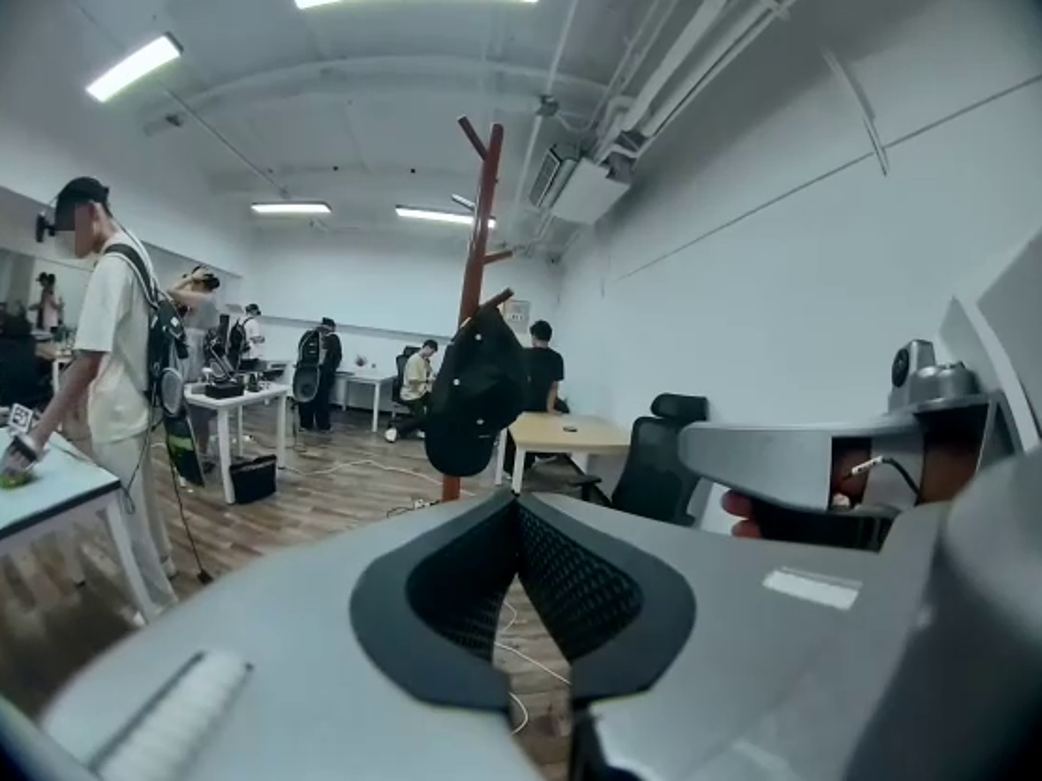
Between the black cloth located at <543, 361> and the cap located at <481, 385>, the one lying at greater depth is the black cloth.
